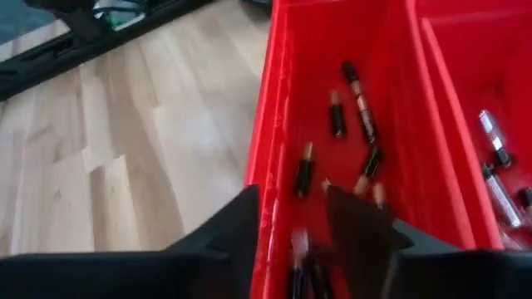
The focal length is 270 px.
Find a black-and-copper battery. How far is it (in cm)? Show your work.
Location: (305, 169)
Opposite edges: (299, 197), (311, 142)
Size in pixels = √((311 - 299)² + (197 - 142)²) = 56 px
True size ≈ 5.3 cm
Depth = focal length · true size / size in pixels = 270 · 5.3 / 56 = 25.6 cm
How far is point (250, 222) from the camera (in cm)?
8.0
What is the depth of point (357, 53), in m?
0.28
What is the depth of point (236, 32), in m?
0.38
